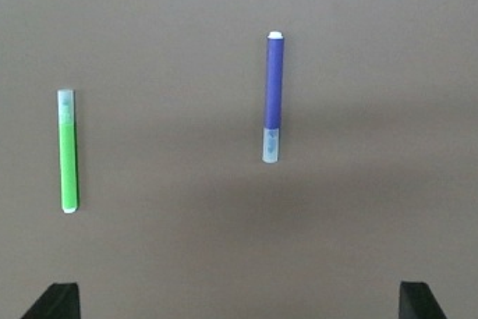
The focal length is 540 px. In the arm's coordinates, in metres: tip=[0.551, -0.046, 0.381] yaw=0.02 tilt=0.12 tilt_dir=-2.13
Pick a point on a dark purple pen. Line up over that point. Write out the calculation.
Dark purple pen: at (271, 98)
Spot straight below the gripper: (289, 80)
Error right in the picture ≈ -0.019 m
Error up in the picture ≈ -0.017 m
Picture right, in the arm's axes = (cos(yaw), sin(yaw)) = (cos(0.02), sin(0.02)) = (1.000, 0.020)
Picture up, in the arm's axes = (-sin(yaw), cos(yaw)) = (-0.020, 1.000)
Move = error right × picture right + error up × picture up = -0.019 × (1.000, 0.020) + (-0.017) × (-0.020, 1.000) = (-0.019, -0.017) m
Goal = tip + move = (0.551, -0.046) + (-0.019, -0.017) = (0.532, -0.063) m
Distance to move = √((-0.019)² + (-0.017)²) = 0.025 m
Lined up already (within 0.02 m)? 0.025 ≥ 0.02, so no
